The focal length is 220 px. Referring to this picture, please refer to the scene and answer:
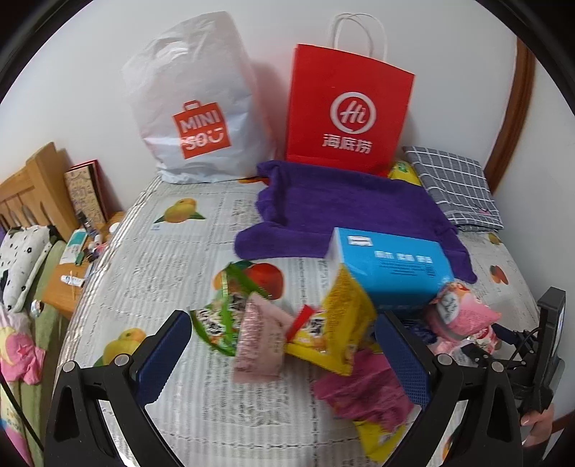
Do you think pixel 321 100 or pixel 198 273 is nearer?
pixel 198 273

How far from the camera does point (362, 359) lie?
148 millimetres

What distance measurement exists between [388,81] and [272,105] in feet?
0.823

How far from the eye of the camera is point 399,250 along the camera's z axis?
8.88 inches

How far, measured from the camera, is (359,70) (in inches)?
10.52

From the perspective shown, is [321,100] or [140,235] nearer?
[140,235]

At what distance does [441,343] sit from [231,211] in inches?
13.55

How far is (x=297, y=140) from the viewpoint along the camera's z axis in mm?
382

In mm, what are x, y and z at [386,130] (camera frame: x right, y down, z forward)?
(200, -233, 351)

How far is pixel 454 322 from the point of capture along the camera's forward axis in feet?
0.509

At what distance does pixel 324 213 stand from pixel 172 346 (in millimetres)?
315

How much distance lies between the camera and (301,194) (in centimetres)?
39.0

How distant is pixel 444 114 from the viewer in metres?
0.387

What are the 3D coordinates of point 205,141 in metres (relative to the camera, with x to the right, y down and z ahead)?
(-0.135, -0.187, 0.332)

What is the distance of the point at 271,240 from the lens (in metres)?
0.265

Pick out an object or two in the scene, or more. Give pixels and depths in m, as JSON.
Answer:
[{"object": "red paper bag", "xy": [349, 111], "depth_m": 0.330}, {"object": "pale pink packet", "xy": [262, 338], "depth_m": 0.173}, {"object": "green packet", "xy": [219, 323], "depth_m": 0.176}, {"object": "white plastic bag", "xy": [201, 108], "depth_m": 0.286}, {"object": "yellow packet", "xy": [338, 323], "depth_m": 0.153}, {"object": "purple towel", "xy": [341, 205], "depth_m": 0.376}]

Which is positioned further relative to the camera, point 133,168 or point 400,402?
point 133,168

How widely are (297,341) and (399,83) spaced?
444 mm
